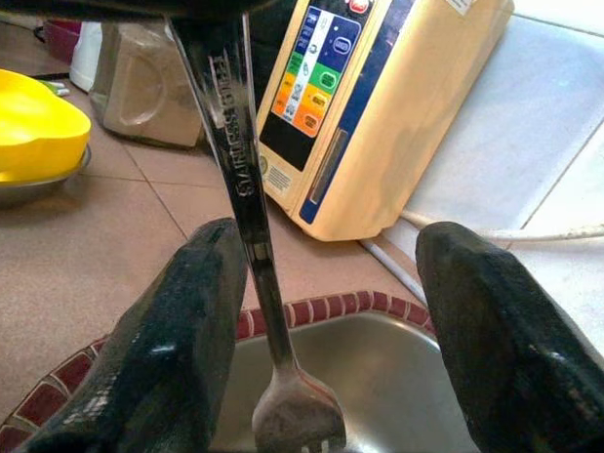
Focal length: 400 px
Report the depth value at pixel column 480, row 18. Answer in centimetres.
31.8 cm
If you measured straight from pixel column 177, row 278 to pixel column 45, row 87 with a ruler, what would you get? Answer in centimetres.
32.0 cm
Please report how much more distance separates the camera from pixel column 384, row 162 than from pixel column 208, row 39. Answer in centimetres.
28.5 cm
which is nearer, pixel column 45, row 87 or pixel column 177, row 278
pixel column 177, row 278
